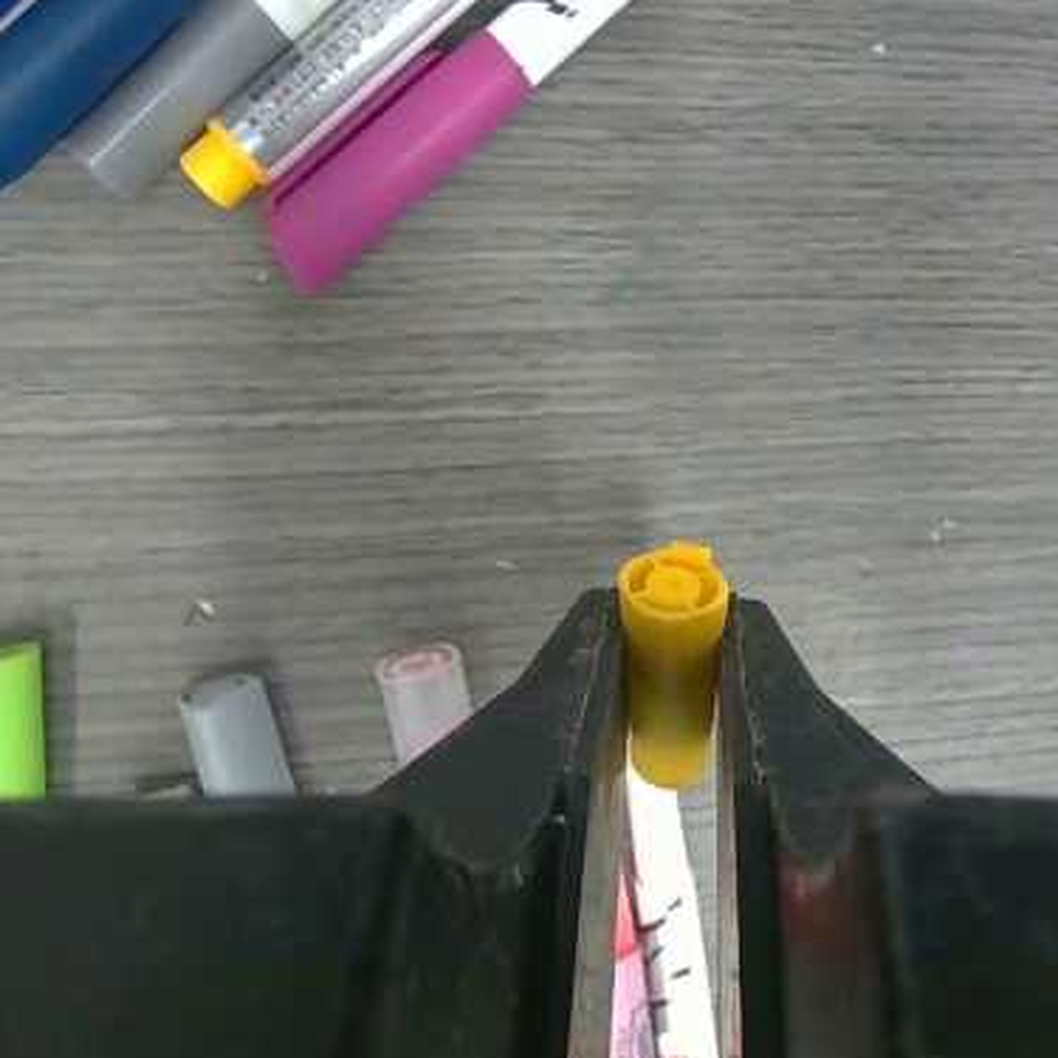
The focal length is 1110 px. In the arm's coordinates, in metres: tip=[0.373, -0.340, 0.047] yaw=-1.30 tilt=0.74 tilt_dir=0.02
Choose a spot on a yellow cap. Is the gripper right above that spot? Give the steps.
Yellow cap: pixel (672, 591)
Spot straight below the gripper: (623, 572)
Error right in the image ~ -0.004 m
Error up in the image ~ 0.011 m
Image right, in the arm's axes = (cos(yaw), sin(yaw)) = (cos(-1.30), sin(-1.30)) = (0.267, -0.964)
Image up, in the arm's axes = (-sin(yaw), cos(yaw)) = (0.964, 0.267)
Move = error right * image right + error up * image up = -0.004 * (0.267, -0.964) + 0.011 * (0.964, 0.267) = (0.010, 0.007) m
Goal = tip + move = (0.373, -0.340) + (0.010, 0.007) = (0.383, -0.333) m
Distance to move = sqrt(0.010**2 + 0.007**2) = 0.012 m
Lined up (within 0.02 m)? 0.012 < 0.02, so yes
